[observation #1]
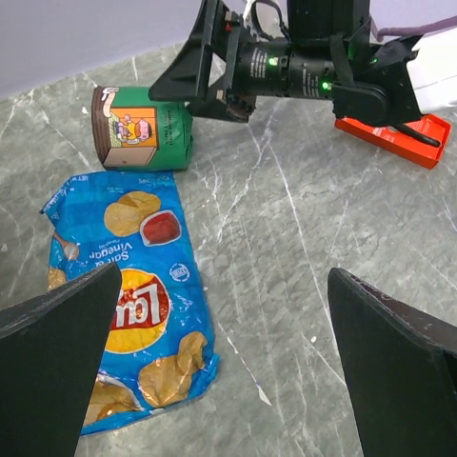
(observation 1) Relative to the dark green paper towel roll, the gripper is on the right.
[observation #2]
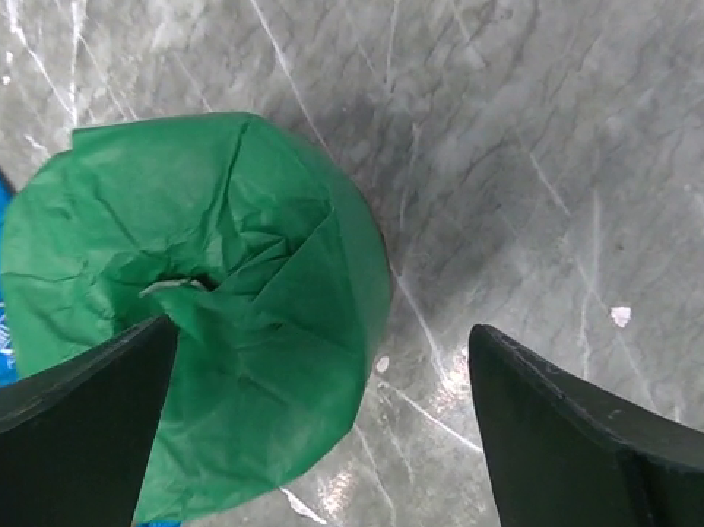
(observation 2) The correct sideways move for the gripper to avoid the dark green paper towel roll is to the right.
